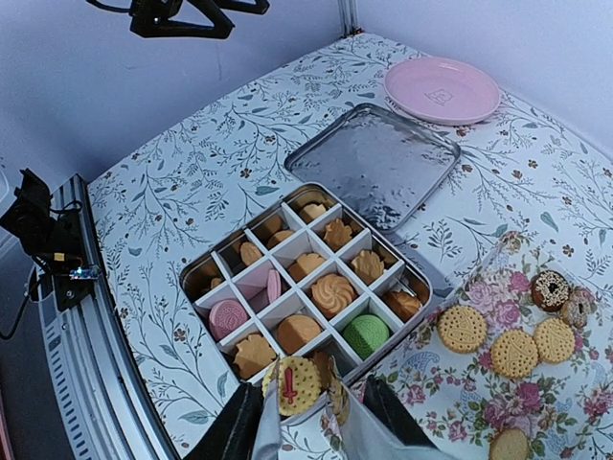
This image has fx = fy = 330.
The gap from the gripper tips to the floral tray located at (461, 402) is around twenty-three centimetres.
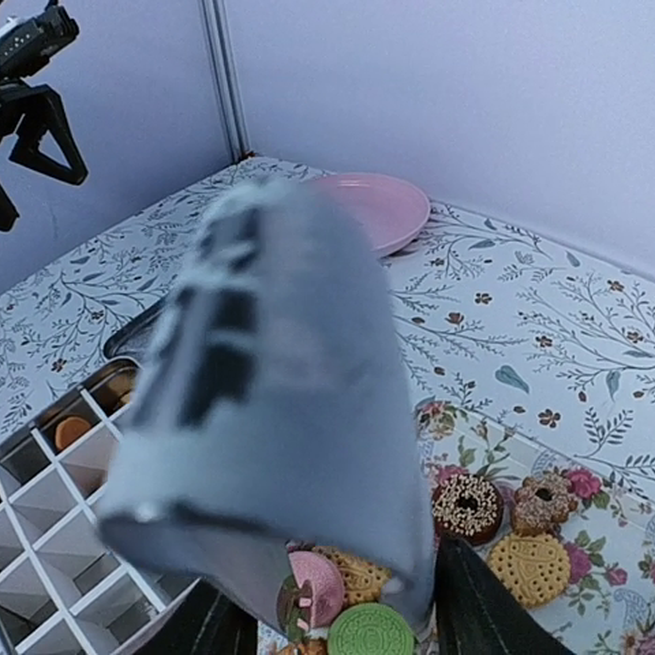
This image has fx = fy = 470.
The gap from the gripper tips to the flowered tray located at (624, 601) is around twenty-two centimetres.
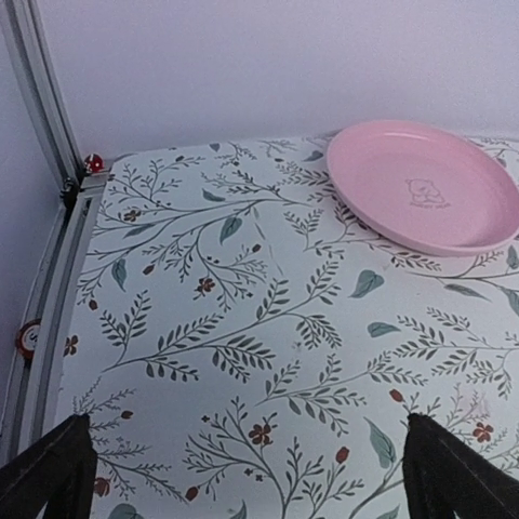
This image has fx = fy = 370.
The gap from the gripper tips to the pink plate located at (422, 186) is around thirty-one centimetres.
